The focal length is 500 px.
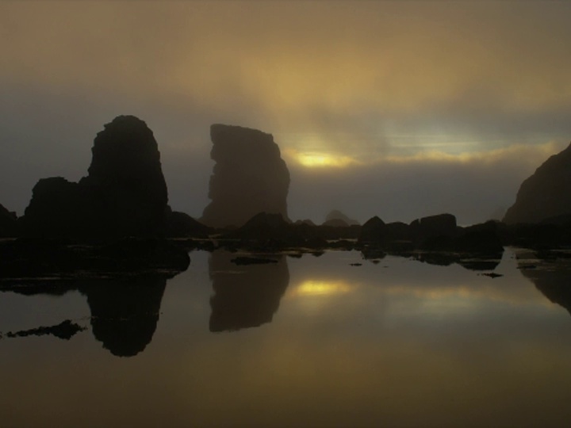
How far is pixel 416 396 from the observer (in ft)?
36.2

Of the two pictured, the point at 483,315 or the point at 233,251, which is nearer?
the point at 483,315

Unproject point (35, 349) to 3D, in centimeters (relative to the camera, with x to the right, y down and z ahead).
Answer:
(-745, 403, 1486)

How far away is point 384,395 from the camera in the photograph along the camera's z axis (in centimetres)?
1107

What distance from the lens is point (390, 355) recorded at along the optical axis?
14655 millimetres

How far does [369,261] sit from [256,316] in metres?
32.5

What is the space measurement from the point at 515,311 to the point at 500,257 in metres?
37.3

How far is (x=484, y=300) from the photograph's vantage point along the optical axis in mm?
25047

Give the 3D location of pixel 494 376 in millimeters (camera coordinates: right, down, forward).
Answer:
(5236, 4072, 12667)

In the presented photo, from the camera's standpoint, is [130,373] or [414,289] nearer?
[130,373]

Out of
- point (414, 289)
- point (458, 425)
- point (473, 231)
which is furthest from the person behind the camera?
point (473, 231)

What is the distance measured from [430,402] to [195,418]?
16.1ft

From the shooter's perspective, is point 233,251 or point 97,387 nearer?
point 97,387

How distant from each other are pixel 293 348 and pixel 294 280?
1950 cm

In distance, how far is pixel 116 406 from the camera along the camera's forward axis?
33.8 ft

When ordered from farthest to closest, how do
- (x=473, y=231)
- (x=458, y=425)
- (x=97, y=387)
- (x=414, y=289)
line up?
(x=473, y=231), (x=414, y=289), (x=97, y=387), (x=458, y=425)

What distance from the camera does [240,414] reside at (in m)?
9.90

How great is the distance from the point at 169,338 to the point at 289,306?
864cm

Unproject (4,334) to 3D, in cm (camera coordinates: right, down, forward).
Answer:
(-946, 405, 1680)

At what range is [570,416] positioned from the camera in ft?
32.9

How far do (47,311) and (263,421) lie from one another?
14.9 m

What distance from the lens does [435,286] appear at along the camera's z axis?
3071cm

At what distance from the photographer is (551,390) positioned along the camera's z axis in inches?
456
